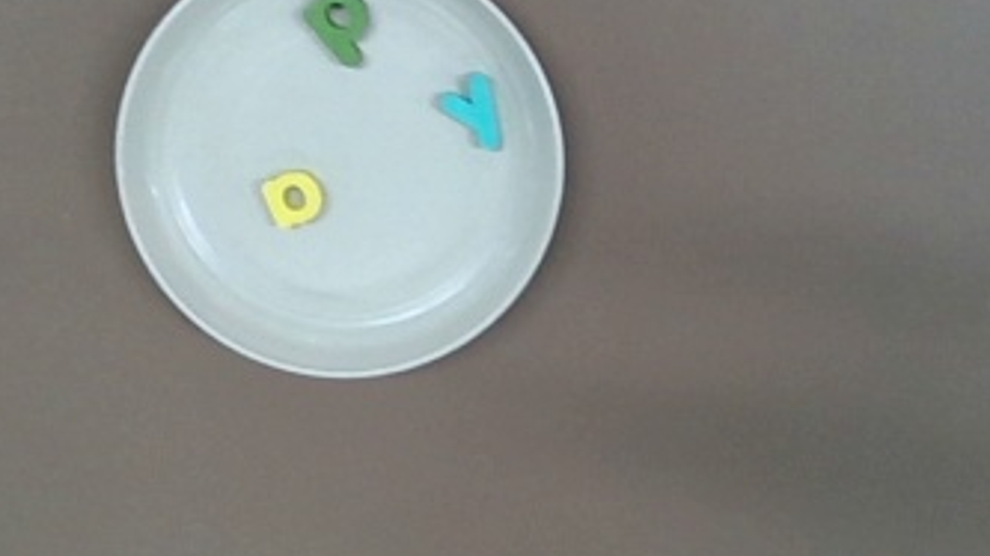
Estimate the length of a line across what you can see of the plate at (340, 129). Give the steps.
True span ≈ 19.9 cm
Edges: (117, 159), (563, 159)
Apparent span = 563 - 117 = 446 px
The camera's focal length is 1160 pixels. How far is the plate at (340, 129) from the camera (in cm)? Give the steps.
Distance = focal length × true span / apparent span = 1160 × 19.9 / 446 = 51.8 cm
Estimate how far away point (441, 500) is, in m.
0.581
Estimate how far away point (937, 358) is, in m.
0.551
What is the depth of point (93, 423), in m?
0.578
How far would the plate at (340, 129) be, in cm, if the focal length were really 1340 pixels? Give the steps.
Distance = focal length × true span / apparent span = 1340 × 19.9 / 446 = 59.8 cm
